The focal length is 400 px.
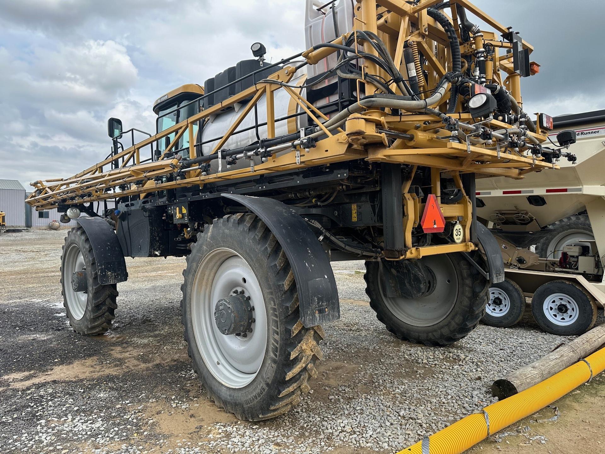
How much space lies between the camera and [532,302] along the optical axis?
541cm

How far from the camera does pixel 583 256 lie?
593 cm

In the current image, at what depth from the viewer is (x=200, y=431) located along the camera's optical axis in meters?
2.80

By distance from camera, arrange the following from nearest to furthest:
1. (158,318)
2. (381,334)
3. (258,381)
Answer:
(258,381) → (381,334) → (158,318)

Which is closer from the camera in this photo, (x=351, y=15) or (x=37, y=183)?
(x=351, y=15)

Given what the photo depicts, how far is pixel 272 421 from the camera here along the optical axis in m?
2.90

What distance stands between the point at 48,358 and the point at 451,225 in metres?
4.42

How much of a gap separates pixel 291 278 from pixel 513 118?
2032 millimetres

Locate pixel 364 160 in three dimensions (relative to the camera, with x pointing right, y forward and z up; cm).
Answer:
(44, 288, 48)

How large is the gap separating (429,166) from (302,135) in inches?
37.4

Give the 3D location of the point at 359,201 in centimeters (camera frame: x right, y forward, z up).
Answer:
(46, 329, 20)

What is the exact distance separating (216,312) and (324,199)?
1286 millimetres

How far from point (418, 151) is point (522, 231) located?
5377 mm

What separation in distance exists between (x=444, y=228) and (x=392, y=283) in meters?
0.95

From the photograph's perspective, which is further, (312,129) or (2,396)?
(2,396)

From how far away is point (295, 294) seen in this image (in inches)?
105

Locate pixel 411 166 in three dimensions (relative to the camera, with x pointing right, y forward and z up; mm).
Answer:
(859, 3188, 474)

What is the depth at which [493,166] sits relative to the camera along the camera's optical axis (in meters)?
3.22

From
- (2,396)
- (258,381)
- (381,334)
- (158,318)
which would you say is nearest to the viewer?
(258,381)

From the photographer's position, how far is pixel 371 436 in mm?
2713

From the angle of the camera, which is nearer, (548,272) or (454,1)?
(454,1)

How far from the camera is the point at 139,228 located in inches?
204

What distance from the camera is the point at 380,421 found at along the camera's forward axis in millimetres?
2898
